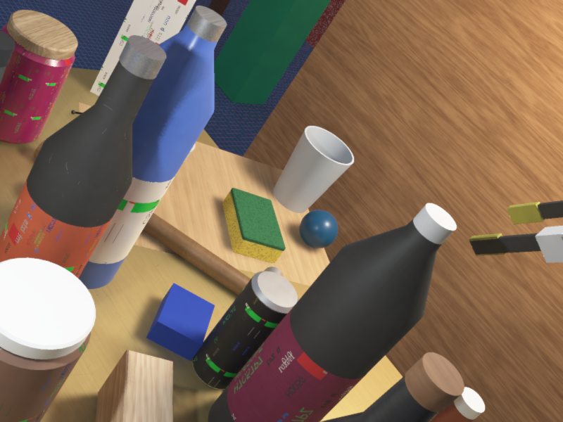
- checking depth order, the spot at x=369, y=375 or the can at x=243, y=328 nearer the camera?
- The nearer one is the can at x=243, y=328.
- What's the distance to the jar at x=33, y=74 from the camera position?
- The camera is 76.3 centimetres from the jar at x=33, y=74.
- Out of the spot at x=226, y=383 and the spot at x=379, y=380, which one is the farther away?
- The spot at x=379, y=380, it's more distant.
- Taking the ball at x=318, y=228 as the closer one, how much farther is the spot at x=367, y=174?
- Looks like 35.0 centimetres.
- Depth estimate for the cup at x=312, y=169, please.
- Roughly 101.0 centimetres.
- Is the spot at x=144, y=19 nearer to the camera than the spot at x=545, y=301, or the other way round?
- That would be the spot at x=144, y=19.
